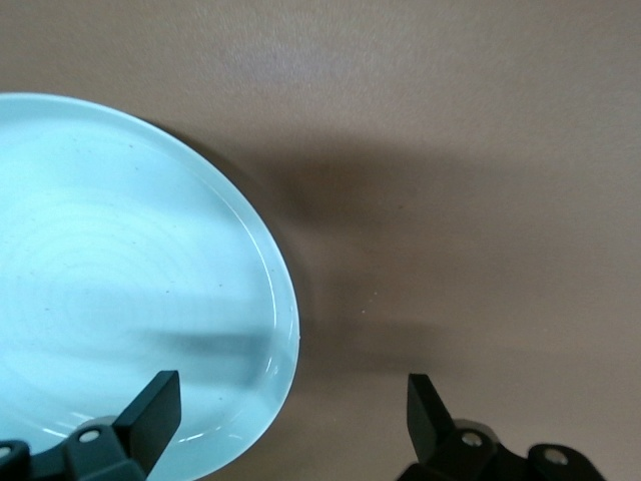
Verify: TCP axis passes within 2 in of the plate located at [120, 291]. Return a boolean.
False
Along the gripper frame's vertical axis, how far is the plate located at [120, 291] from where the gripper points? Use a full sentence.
The up/down move of the end effector in its own frame that lines it up with the plate located at [120, 291] is 36 mm up.
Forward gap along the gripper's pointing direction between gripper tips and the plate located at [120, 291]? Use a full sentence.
The forward offset of the plate located at [120, 291] from the gripper's fingertips along the gripper's pointing direction is 15 mm.
